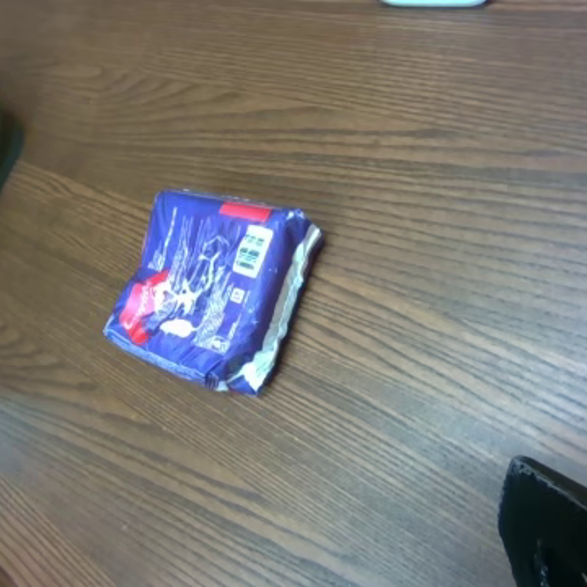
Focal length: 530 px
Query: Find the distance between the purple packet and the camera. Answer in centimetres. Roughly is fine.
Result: Approx. 36 cm
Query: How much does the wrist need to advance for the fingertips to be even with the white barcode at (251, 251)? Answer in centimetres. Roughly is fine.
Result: Approx. 25 cm
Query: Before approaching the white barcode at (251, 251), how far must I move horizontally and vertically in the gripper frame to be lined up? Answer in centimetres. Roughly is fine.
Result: Right: 1 cm, then down: 5 cm
